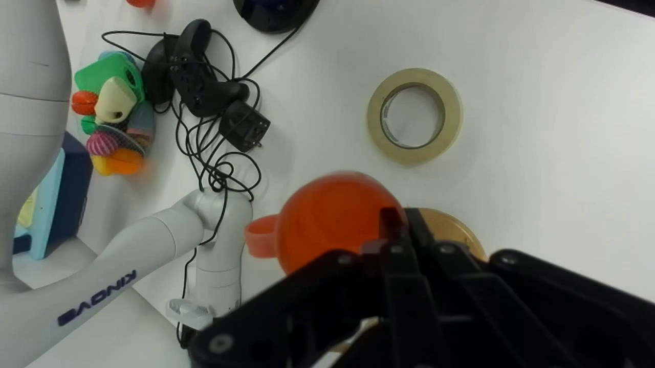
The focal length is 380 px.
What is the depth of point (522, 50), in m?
0.418
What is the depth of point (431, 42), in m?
0.461
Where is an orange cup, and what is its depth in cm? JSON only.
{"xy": [326, 221], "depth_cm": 17.2}
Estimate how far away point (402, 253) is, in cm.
12.4
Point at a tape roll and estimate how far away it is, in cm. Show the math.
Position in the image: (415, 77)
Edges: (380, 149), (448, 81)
Span in the image = √((448 − 380)² + (149 − 81)²) = 96 px
Physical span ≈ 11.3 cm
Depth = focal length × physical span ÷ span in the image = 380 × 11.3 ÷ 96 = 44.7 cm
